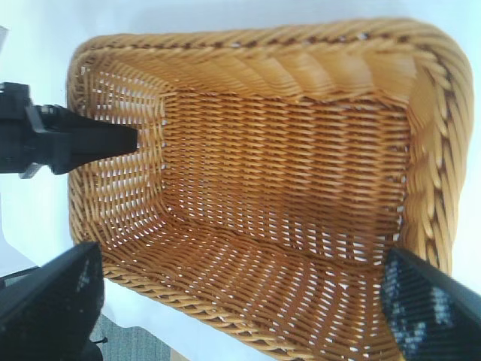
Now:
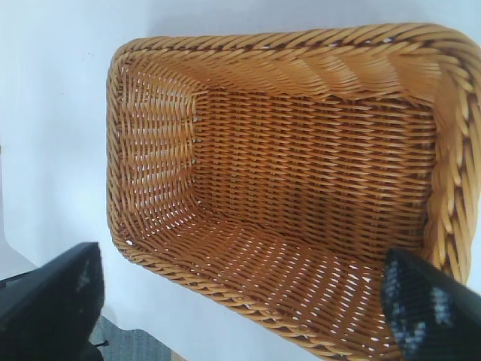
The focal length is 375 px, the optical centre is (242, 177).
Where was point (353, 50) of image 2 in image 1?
[327, 47]
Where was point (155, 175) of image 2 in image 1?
[122, 182]
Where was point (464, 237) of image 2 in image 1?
[445, 242]
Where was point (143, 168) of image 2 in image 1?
[109, 175]
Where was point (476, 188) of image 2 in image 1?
[456, 190]
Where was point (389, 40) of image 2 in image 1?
[364, 36]
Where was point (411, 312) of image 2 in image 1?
on the gripper
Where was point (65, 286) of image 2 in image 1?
on the gripper
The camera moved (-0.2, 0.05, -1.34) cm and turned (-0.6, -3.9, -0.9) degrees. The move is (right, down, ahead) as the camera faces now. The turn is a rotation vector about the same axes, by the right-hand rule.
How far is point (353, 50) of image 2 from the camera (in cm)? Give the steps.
In image 1: (327, 47)
Lens distortion: small
With the camera's turn undone = (327, 47) rotated by (0.6, 3.9, 0.9) degrees = (357, 42)
Parallax in y = 42 - 50 = -8 px, too small to triangulate
Estimated depth ≈ 19.9 cm
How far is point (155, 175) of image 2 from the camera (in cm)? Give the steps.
In image 1: (122, 182)
Lens distortion: small
With the camera's turn undone = (122, 182) rotated by (0.6, 3.9, 0.9) degrees = (150, 176)
Parallax in x = 150 - 155 = -5 px, too small to triangulate
Estimated depth ≈ 36.6 cm
